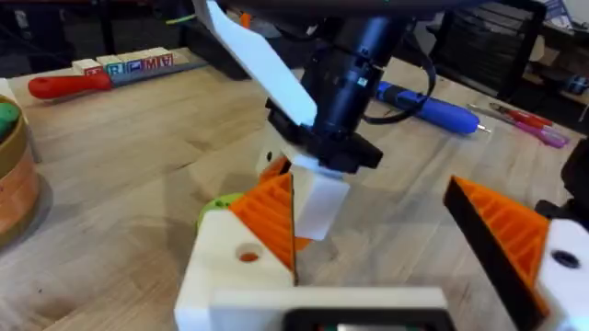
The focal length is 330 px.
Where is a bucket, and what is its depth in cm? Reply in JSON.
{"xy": [19, 178], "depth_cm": 27.3}
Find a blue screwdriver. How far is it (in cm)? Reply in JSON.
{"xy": [453, 118], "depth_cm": 61.7}
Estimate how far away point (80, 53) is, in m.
2.425
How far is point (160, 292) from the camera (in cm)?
28.6
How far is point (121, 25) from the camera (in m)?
2.871
